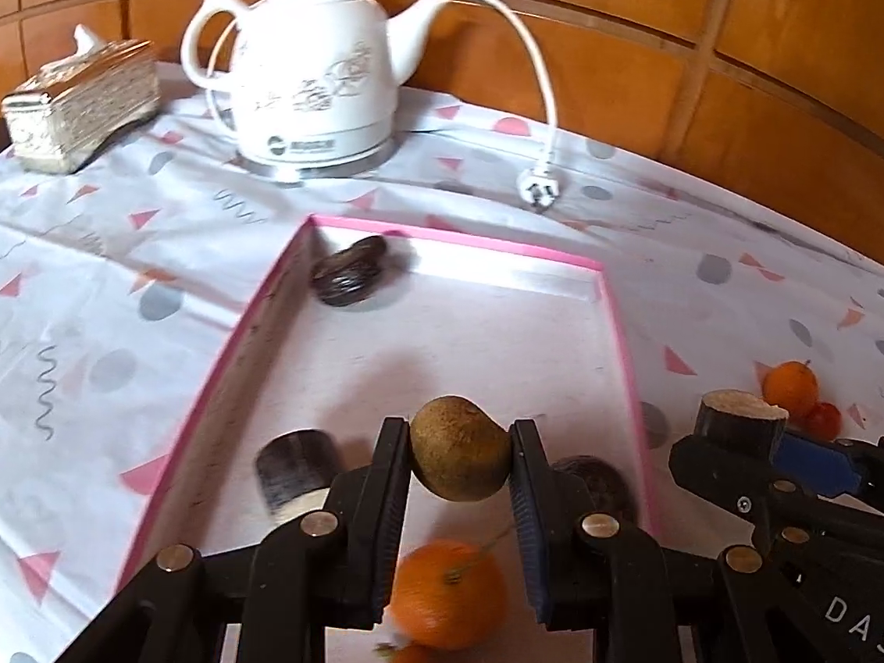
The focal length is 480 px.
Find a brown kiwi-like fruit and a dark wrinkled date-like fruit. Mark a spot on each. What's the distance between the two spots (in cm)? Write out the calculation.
Brown kiwi-like fruit: at (460, 457), depth ≈ 10.5 cm
Dark wrinkled date-like fruit: at (350, 272), depth ≈ 24.6 cm
Gap across the image ≈ 7.6 cm
Depth gap = 24.6 - 10.5 = 14.1 cm
Distance = sqrt(gap across the image^2 + depth gap^2) = sqrt(7.6^2 + 14.1^2) = 16.0 cm
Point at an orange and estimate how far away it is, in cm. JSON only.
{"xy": [451, 593], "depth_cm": 13.0}
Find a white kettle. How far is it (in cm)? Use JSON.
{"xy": [319, 73], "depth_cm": 32.2}
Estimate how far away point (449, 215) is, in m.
0.339
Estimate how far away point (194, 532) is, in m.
0.157
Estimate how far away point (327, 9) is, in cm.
30.9
